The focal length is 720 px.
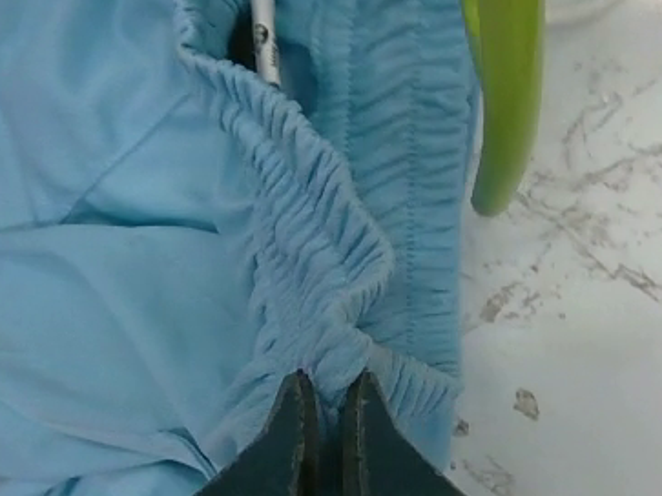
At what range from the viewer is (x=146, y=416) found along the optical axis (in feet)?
0.829

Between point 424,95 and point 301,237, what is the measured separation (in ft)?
0.197

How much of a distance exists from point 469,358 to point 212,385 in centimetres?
8.8

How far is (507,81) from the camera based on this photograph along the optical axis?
0.426ft

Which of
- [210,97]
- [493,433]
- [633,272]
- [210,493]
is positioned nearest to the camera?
[210,493]

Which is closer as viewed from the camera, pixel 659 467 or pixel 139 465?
pixel 659 467

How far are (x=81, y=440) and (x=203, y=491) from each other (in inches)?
7.82

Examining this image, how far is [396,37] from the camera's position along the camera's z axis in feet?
0.673

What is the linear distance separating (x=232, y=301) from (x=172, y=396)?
0.129 ft

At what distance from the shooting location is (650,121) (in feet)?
0.698

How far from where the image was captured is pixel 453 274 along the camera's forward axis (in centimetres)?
20.4

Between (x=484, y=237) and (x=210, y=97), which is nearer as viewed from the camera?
(x=210, y=97)

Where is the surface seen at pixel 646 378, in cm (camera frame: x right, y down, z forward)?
(9.9, 4.1, 21.9)

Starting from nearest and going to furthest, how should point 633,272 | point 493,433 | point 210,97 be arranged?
point 210,97
point 633,272
point 493,433

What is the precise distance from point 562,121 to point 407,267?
0.070 m

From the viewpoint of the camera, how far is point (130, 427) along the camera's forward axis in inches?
10.01

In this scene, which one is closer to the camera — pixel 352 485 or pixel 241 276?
pixel 352 485

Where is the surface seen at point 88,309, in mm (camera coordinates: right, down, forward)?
(-88, 22, 260)

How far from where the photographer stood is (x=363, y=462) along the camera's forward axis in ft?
0.307

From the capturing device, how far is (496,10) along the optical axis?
0.118 metres

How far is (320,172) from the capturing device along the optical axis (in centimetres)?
17.2

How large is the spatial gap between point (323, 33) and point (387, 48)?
2.1cm

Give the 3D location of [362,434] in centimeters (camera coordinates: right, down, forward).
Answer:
(0.5, 2.7, 10.3)
